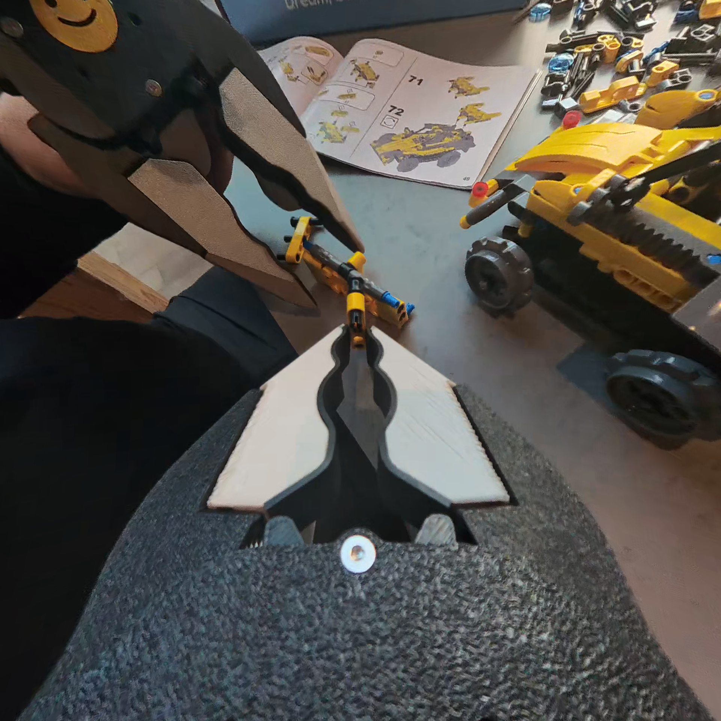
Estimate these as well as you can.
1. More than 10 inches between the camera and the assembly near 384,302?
No
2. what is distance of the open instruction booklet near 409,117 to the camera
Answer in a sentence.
Seen from the camera, the open instruction booklet near 409,117 lies at a depth of 9 inches.
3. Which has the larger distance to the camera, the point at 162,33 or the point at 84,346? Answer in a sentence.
As for the point at 162,33 and the point at 84,346, the farther away is the point at 84,346.
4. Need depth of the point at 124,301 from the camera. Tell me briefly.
The point at 124,301 is at a depth of 33 inches.
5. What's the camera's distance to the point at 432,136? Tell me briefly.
The depth at the point at 432,136 is 9 inches.
